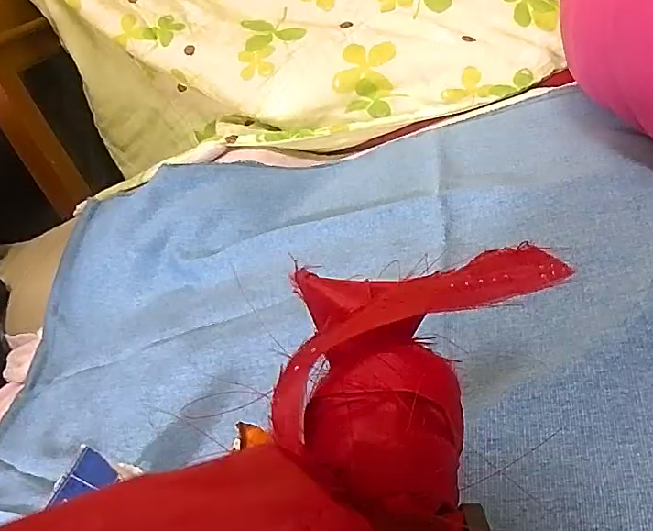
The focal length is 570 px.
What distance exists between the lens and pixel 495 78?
0.71 m

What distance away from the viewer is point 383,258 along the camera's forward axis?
1.394 feet

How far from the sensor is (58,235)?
87.8cm

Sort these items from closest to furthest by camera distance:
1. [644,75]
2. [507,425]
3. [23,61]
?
[507,425] < [644,75] < [23,61]

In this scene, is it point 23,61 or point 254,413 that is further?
point 23,61

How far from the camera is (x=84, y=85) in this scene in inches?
40.57

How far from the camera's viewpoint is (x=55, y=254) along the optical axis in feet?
2.66

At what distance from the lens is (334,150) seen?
2.488 ft

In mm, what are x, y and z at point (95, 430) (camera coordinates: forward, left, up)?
(431, 197, -130)

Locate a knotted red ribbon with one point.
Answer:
[375, 427]

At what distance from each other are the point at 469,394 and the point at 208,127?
0.84 m

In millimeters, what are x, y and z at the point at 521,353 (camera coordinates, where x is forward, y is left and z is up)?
(276, -101, -44)

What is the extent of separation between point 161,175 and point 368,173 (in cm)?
26.2

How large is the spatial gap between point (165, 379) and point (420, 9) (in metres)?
0.63

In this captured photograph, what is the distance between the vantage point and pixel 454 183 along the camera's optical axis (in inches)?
18.64

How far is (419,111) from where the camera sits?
2.372 ft

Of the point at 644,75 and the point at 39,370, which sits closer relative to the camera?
the point at 644,75

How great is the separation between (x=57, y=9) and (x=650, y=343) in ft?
3.67
